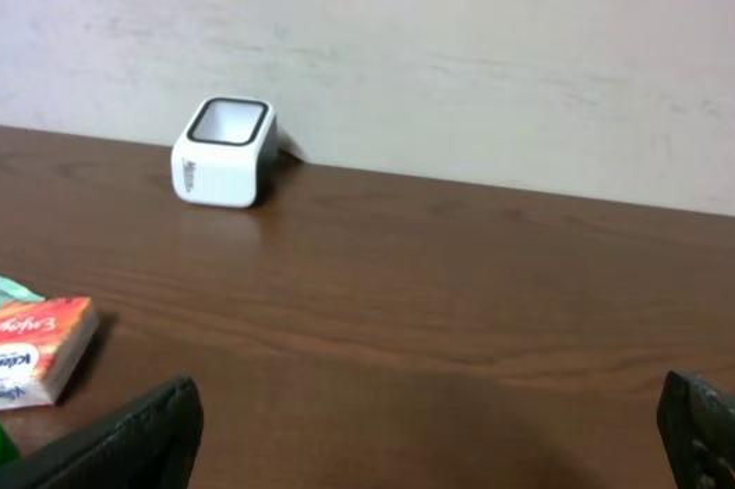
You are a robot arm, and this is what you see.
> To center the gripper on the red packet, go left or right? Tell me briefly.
Left, no doubt.
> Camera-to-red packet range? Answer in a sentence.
It's about 269mm away.
